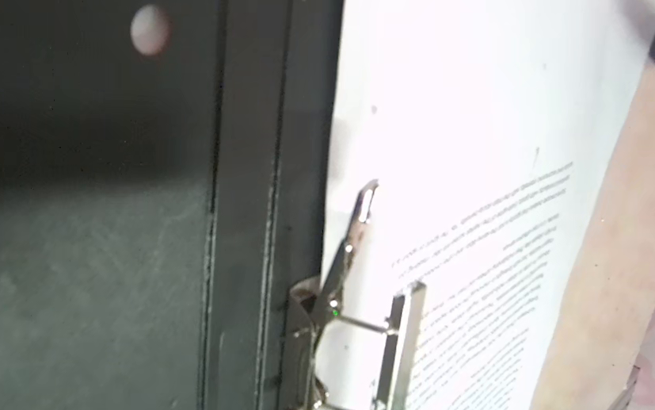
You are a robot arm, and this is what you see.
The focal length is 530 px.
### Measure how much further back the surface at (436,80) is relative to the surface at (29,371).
6.6 centimeters

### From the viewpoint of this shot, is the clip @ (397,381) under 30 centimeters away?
Yep

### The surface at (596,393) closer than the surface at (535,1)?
Nope

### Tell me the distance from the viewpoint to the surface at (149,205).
9.3 centimeters

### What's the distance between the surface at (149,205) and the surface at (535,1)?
14.5 centimeters

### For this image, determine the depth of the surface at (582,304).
39.0 centimeters

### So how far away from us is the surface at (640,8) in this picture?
25.5 centimeters

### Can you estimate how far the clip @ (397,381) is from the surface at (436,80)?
7.7 centimeters

